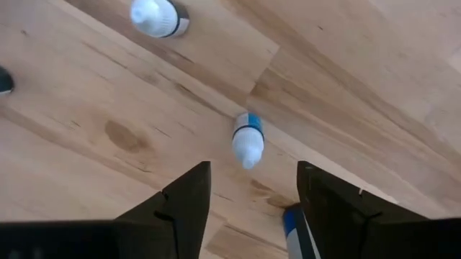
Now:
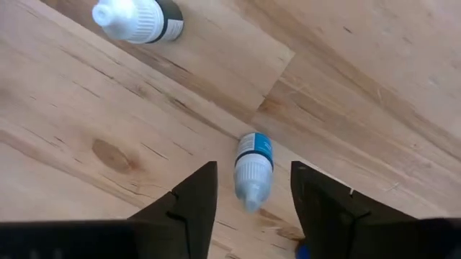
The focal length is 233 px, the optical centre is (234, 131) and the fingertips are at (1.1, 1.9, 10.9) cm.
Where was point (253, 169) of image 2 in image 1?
[247, 140]
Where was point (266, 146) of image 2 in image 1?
[257, 122]
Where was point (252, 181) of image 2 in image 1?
[246, 151]
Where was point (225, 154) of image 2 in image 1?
[222, 131]
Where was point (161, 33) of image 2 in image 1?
[175, 29]
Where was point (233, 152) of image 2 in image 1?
[229, 129]
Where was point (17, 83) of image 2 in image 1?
[42, 74]
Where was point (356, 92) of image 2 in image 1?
[328, 77]
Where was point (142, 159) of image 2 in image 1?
[149, 138]
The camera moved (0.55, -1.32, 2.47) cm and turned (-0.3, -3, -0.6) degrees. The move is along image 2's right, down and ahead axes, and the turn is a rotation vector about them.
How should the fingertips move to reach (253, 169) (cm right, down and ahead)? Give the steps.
Same point in image 1: (247, 140)
Lens distortion: small
With the camera's turn undone = (247, 140) rotated by (0.3, 3, 0.6) degrees = (259, 139)
Parallax in y = 139 - 169 = -30 px
Pixels from centre = 139 - 131 = 8 px
Depth = (focal length * move down - pixels from centre * move ahead) / parallax = (233 * (-1.32) - 8 * 2.47) / (-30) = (-307.56 - 19.76) / (-30) = -327.32 / (-30) = 10.9 cm
Right of the camera = (x - centre x) * depth / focal length = (253 - 234) * 10.9 / 233 = 0.9 cm
Down from the camera = (y - centre y) * depth / focal length = (169 - 131) * 10.9 / 233 = 1.8 cm
Offset = (right, down, depth) - fingertips = (0.9, 1.8, 10.9) - (1.1, 1.9, 10.9) = (-0.2, -0.1, 0.0) cm
Between the fingers? yes
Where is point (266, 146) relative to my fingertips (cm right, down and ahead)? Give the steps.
Same point in image 1: (257, 122)
Lens distortion: small
With the camera's turn undone = (257, 122) rotated by (0.3, 3, 0.6) degrees = (270, 121)
Parallax in y = 121 - 146 = -25 px
Pixels from centre = 121 - 131 = -10 px
Depth = (focal length * move down - pixels from centre * move ahead) / parallax = (233 * (-1.32) - (-10) * 2.47) / (-25) = (-307.56 - (-24.7)) / (-25) = -282.86 / (-25) = 11.3 cm
Right of the camera = (x - centre x) * depth / focal length = (266 - 234) * 11.3 / 233 = 1.6 cm
Down from the camera = (y - centre y) * depth / focal length = (146 - 131) * 11.3 / 233 = 0.7 cm
Offset = (right, down, depth) - fingertips = (1.6, 0.7, 11.3) - (1.1, 1.9, 10.9) = (0.5, -1.2, 0.4) cm
Between the fingers? maybe
